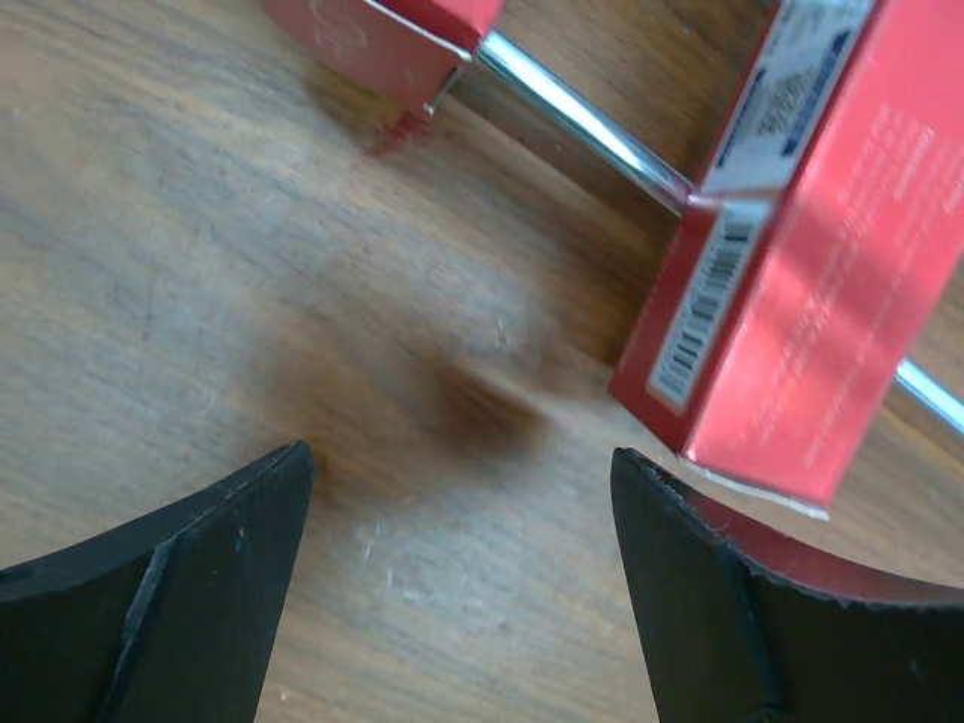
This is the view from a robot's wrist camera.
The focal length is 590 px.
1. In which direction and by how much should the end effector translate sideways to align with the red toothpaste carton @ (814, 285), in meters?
Right by 0.068 meters.
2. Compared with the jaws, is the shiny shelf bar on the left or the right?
Right.
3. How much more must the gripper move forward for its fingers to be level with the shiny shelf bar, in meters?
0.057 meters.
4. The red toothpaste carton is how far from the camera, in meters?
0.109 meters.
